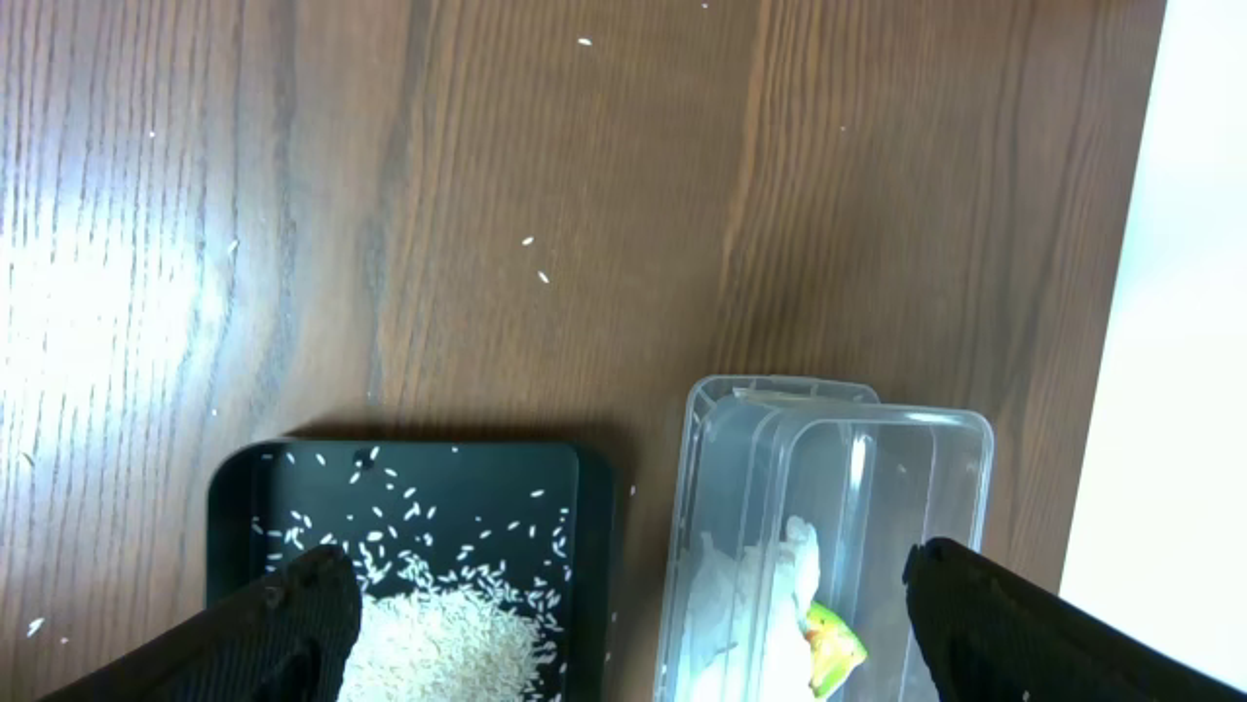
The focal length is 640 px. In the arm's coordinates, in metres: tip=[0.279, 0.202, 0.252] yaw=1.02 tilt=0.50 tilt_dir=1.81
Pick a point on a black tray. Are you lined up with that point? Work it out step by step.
Black tray: at (474, 478)
Where the gripper would land: (452, 363)
Offset right in the picture: about 0.010 m
Offset up in the picture: about -0.064 m
Picture right, in the arm's axes = (cos(yaw), sin(yaw)) = (cos(1.02), sin(1.02)) = (0.523, 0.852)
Picture up, in the arm's axes = (-sin(yaw), cos(yaw)) = (-0.852, 0.523)
Move = offset right * picture right + offset up * picture up = 0.010 * (0.523, 0.852) + (-0.064) * (-0.852, 0.523) = (0.060, -0.025) m
Target = tip + move = (0.279, 0.202) + (0.060, -0.025) = (0.339, 0.177) m
Length of the move = sqrt(0.060^2 + (-0.025)^2) = 0.065 m
Lined up (within 0.02 m)? 0.065 >= 0.02, so no
